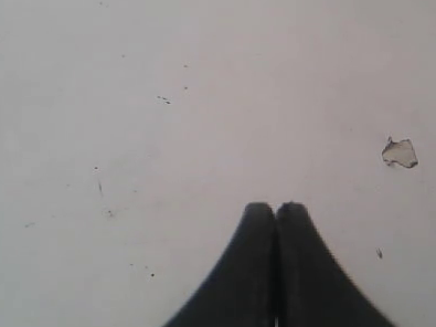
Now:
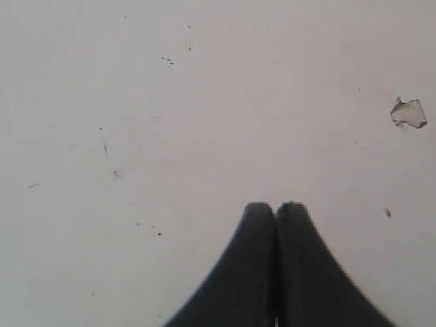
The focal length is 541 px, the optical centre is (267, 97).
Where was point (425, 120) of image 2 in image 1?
[416, 161]
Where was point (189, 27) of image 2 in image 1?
[185, 66]
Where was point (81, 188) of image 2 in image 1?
[74, 228]
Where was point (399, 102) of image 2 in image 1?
[390, 141]
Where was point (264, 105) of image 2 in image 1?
[257, 144]
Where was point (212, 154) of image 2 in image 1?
[206, 193]
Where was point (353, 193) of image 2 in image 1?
[345, 234]
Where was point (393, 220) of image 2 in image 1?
[384, 260]
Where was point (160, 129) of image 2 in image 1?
[155, 168]
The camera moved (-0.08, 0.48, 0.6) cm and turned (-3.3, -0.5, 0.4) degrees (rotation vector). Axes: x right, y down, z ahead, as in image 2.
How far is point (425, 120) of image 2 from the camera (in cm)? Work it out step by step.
Match in image 1: (416, 161)
Lens distortion: small
With the camera's turn undone = (416, 161) rotated by (3.3, 0.5, -0.4) degrees = (421, 129)
Disparity in y = 129 - 120 = 9 px, too small to triangulate
Estimated depth ~ 30.7 cm
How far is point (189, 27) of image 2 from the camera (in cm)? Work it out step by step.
Match in image 1: (185, 66)
Lens distortion: small
With the camera's turn undone = (185, 66) rotated by (3.3, 0.5, -0.4) degrees = (189, 35)
Disparity in y = 35 - 27 = 8 px, too small to triangulate
Estimated depth ~ 33.7 cm
